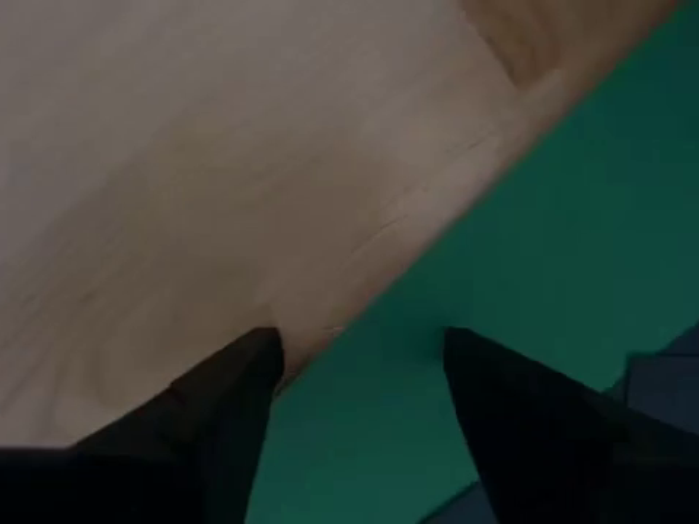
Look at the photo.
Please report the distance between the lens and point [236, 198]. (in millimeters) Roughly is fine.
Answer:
101 millimeters
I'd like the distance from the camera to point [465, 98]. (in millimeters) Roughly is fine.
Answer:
105 millimeters
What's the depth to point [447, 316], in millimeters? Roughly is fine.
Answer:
113 millimeters
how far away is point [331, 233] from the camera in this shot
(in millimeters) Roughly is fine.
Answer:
105 millimeters
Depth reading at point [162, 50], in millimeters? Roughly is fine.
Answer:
93 millimeters
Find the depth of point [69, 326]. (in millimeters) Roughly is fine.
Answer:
99 millimeters
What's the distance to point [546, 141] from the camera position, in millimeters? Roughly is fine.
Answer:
109 millimeters
